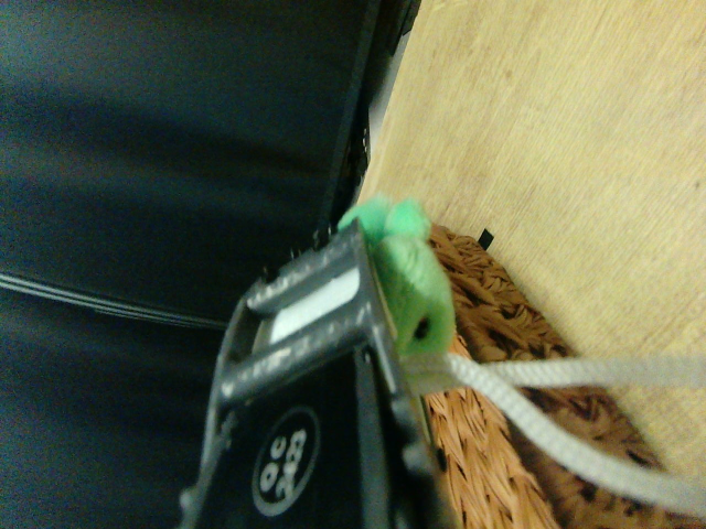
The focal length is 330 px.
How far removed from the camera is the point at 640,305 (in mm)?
138

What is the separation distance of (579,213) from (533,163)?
0.048 meters

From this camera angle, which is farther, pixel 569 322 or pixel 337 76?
pixel 337 76

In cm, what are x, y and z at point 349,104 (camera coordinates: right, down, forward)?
(1.3, -20.1, 48.5)

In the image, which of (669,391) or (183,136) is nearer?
(669,391)

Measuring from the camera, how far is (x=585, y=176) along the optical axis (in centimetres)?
17.0

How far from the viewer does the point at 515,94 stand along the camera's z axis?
22.8cm

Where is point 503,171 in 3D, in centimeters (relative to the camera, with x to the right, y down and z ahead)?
(11.6, -4.7, 23.1)

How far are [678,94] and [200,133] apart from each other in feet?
1.639

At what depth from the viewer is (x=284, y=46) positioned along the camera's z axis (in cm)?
43.9

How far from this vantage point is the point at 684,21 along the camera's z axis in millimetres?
129

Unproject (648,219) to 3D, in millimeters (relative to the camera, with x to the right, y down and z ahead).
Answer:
(133, -8, 139)

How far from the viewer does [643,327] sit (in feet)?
0.445

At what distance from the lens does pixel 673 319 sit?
125 mm

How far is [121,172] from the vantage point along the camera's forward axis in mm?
490

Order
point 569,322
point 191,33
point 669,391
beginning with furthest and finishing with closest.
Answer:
point 191,33, point 569,322, point 669,391

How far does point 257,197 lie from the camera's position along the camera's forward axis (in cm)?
53.0

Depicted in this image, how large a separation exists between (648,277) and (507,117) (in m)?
0.142

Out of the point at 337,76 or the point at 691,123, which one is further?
the point at 337,76

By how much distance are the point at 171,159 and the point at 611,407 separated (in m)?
0.547

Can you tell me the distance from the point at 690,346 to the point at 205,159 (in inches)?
20.87

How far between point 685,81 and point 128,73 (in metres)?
0.554

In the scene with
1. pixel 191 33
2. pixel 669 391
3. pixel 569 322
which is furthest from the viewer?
pixel 191 33
